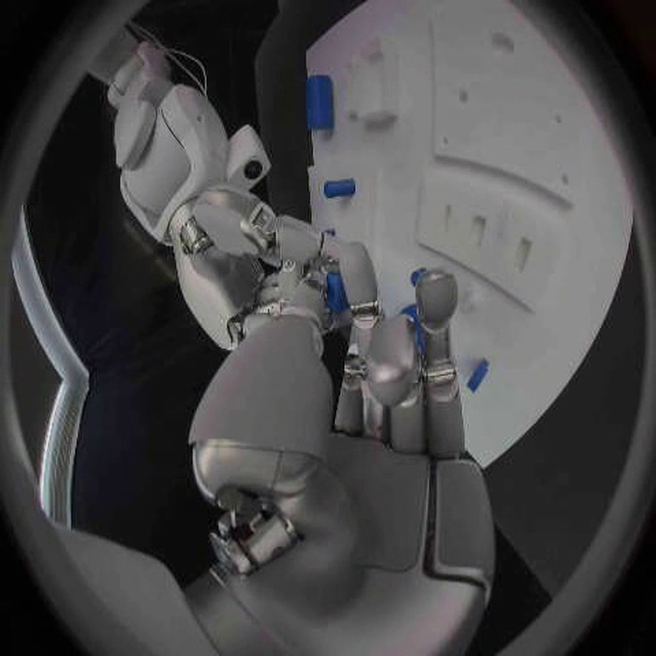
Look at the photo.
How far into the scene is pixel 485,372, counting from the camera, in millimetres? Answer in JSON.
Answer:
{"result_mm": 130}
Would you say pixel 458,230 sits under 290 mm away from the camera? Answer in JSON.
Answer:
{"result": true}
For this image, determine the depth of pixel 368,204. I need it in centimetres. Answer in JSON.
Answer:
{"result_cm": 18.6}
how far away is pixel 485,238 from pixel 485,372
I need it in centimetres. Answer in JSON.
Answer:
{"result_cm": 9.2}
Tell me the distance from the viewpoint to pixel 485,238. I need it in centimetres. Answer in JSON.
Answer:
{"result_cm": 10.2}
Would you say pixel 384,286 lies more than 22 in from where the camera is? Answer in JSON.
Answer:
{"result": false}
